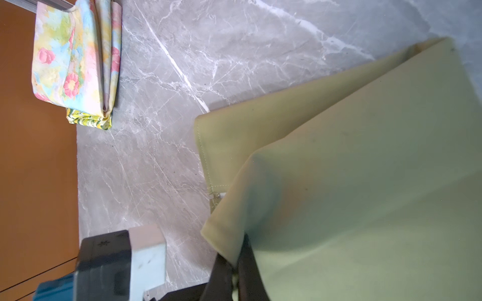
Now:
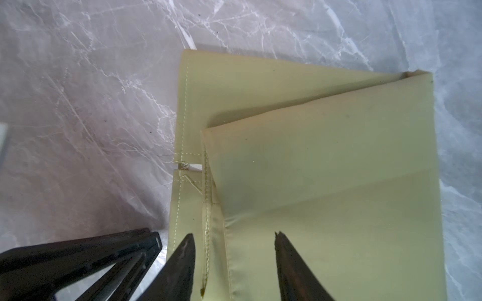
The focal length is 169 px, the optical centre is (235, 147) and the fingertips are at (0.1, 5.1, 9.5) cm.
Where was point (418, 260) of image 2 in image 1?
out of view
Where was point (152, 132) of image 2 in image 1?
[196, 174]
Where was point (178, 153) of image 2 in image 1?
[209, 187]
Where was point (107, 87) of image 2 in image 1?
[171, 151]
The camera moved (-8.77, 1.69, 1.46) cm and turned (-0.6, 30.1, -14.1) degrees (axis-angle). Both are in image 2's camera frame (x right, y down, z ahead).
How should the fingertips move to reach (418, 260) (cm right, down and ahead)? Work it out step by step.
Same point in image 1: out of view, so can't triangulate
Estimated depth ≈ 13.2 cm
Right of the camera ≈ 14.3 cm
Down from the camera ≈ 8.3 cm
Offset = (right, down, depth) − fingertips = (14.3, 8.3, 13.2) − (0.1, 5.1, 9.5) = (14.2, 3.2, 3.7) cm
Is that point where the fingertips would close? no
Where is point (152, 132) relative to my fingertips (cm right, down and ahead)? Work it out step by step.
Same point in image 1: (196, 174)
Lens distortion: small
Without the rotation = (196, 174) rotated by (0.6, -30.1, 14.1) degrees = (70, 154)
Shift in x = 70 − 152 = -82 px
Pixels from centre = 70 − 235 = -165 px
Depth = (focal length × move right − pixels from centre × move ahead) / shift = (169 × (-8.77) − (-165) × 1.46) / (-82) = (-1482.13 − (-240.9)) / (-82) = -1241.23 / (-82) = 15.1 cm
Right of the camera = (x − centre x) × depth / focal length = (152 − 235) × 15.1 / 169 = -7.4 cm
Down from the camera = (y − centre y) × depth / focal length = (132 − 147) × 15.1 / 169 = -1.3 cm
Offset = (right, down, depth) − fingertips = (-7.4, -1.3, 15.1) − (0.1, 5.1, 9.5) = (-7.5, -6.4, 5.6) cm
Is that point where the fingertips would close? no
